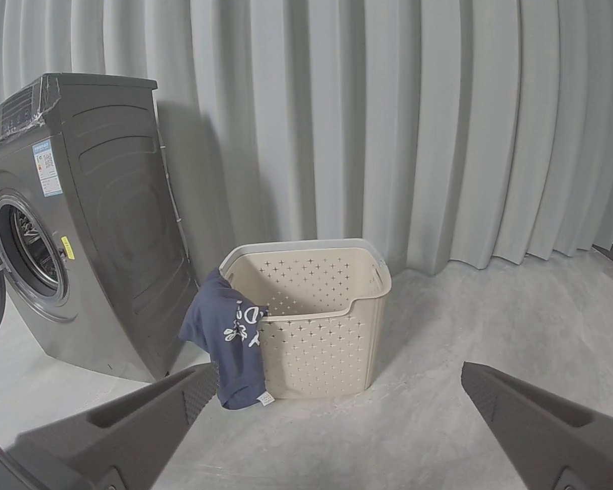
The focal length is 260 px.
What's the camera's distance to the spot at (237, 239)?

101.4 cm.

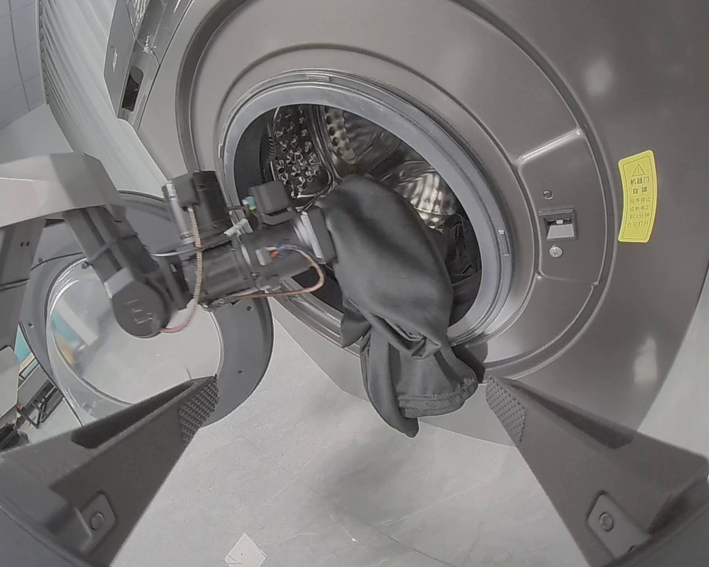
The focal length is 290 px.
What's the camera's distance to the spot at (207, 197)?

21.7 cm.

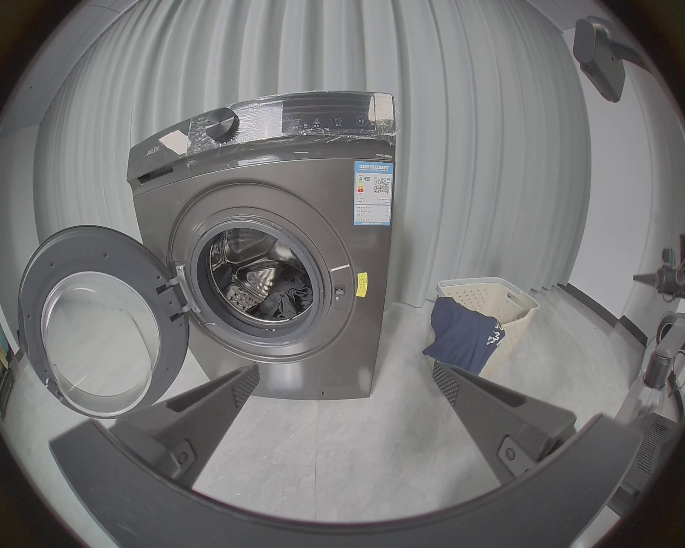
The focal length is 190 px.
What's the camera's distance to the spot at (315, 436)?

46.9 cm.

